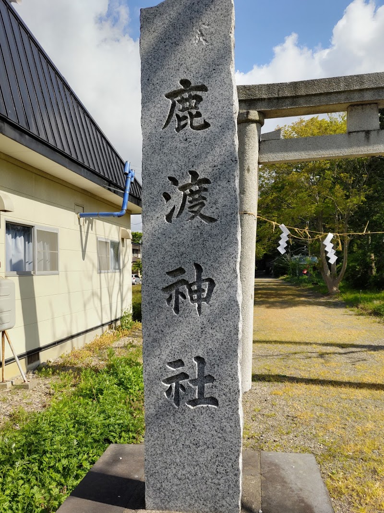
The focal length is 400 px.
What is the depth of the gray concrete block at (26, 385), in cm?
620.3
